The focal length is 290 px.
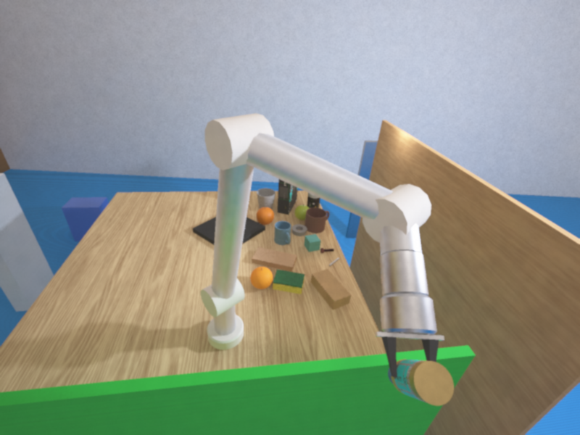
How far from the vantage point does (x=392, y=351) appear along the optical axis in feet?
1.26

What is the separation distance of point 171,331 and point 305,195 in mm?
973

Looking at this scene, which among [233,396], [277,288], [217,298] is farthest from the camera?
[277,288]

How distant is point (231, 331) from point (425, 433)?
0.99 metres

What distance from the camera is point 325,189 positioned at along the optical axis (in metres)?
0.45

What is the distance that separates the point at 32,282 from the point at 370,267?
208.2cm

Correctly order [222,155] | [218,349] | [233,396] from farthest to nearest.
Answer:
1. [218,349]
2. [233,396]
3. [222,155]

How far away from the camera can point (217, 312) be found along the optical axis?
705mm

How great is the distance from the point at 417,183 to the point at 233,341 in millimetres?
925

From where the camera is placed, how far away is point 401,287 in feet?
1.31

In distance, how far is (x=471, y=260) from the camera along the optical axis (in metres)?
0.93

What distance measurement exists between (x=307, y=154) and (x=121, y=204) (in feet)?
4.09

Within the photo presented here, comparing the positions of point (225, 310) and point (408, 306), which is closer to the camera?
point (408, 306)

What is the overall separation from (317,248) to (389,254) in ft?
2.49

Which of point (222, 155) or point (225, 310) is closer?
point (222, 155)

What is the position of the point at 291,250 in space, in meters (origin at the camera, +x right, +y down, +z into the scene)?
(0.004, 0.132, 1.179)

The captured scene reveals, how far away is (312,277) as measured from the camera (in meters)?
1.01

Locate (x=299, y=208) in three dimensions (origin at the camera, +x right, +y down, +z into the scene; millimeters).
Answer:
(41, -41, 1343)

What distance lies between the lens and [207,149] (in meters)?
0.48

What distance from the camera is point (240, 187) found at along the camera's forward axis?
50.2 centimetres

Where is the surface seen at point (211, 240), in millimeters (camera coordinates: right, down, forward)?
(-313, 91, 1174)

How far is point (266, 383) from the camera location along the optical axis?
47.6cm
